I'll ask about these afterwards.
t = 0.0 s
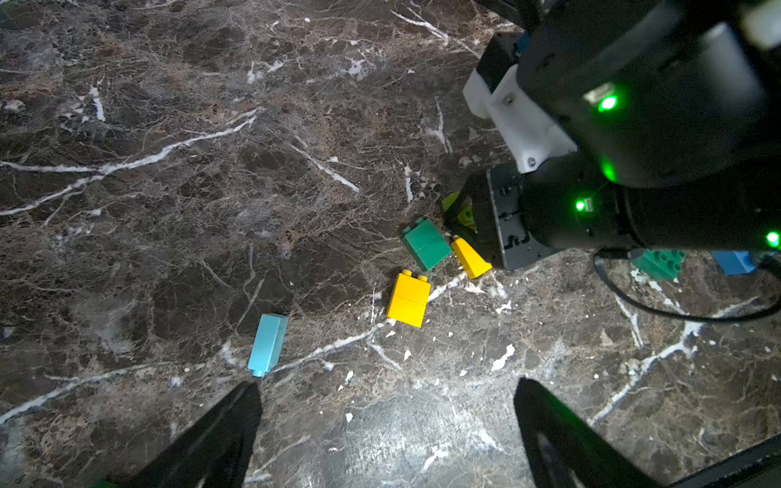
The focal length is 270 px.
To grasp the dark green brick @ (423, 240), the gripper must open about 36 mm.
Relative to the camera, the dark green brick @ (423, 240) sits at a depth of 264 mm.
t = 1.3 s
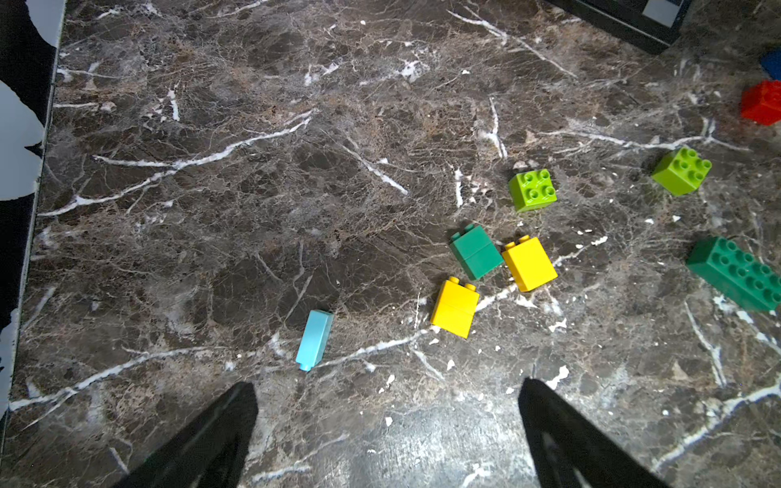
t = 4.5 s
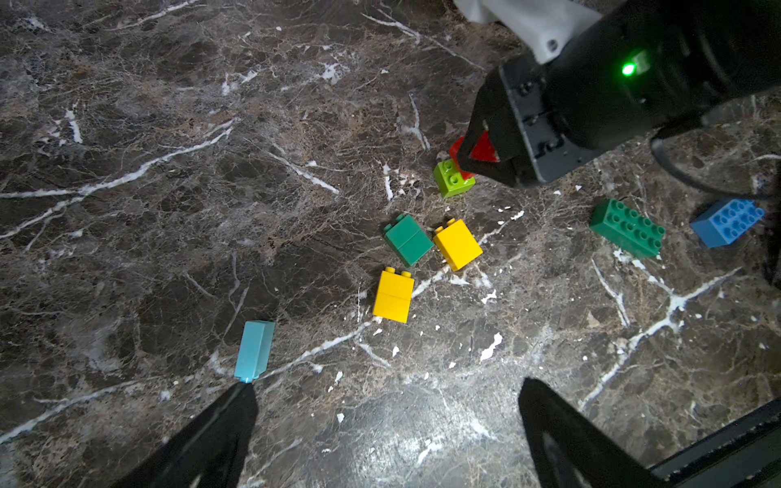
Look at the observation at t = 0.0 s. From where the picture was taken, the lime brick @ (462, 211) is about 251 mm away.
